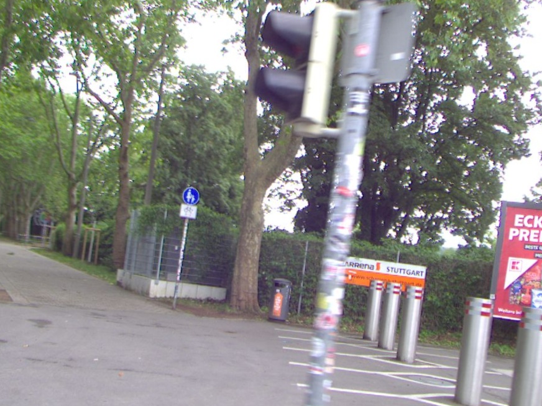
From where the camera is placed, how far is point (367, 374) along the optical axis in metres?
8.63

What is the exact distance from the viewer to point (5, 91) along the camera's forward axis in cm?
2815

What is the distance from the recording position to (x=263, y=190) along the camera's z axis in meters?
16.4

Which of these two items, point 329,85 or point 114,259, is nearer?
point 329,85

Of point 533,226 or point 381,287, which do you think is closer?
point 381,287

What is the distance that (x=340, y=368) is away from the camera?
8840mm

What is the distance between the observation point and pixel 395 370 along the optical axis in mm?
9166

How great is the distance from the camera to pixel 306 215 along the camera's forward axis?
34.9 meters

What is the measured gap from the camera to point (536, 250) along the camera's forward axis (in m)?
14.5

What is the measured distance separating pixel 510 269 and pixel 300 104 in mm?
12924

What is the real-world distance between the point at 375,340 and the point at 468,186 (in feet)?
52.0

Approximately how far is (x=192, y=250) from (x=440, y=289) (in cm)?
930

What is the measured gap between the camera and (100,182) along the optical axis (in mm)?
34711

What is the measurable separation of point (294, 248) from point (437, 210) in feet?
54.6

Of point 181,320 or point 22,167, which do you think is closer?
point 181,320

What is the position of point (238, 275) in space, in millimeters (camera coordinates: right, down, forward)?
(-876, 1848, 16134)

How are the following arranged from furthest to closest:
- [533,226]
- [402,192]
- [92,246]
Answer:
[92,246] → [402,192] → [533,226]

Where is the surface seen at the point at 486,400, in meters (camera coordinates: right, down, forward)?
(2.79, 2.45, 7.75)

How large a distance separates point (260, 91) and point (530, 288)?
13089 millimetres

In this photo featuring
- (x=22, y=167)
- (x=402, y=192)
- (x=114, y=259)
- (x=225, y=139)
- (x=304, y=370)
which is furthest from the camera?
(x=22, y=167)

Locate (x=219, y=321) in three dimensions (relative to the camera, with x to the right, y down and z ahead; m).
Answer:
(-1.15, 2.54, 13.42)

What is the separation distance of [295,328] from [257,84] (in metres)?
11.2

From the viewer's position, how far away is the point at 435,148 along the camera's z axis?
24.0 m
